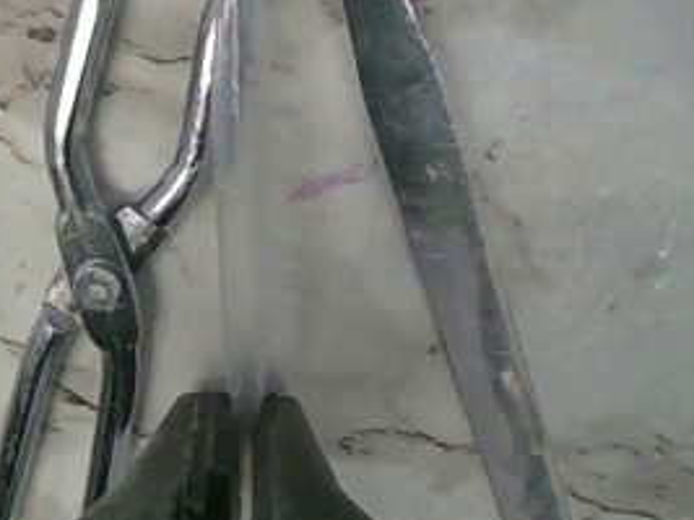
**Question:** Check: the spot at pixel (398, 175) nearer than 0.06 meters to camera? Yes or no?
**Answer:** no

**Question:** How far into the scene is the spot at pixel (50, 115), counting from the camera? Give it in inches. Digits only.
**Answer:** 5.1

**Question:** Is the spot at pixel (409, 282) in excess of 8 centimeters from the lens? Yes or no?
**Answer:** yes

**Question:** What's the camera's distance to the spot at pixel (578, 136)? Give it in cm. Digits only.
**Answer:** 13.5

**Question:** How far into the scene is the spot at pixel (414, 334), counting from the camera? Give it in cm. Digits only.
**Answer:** 14.7

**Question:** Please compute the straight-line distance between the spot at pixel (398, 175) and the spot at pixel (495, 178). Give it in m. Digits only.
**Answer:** 0.012

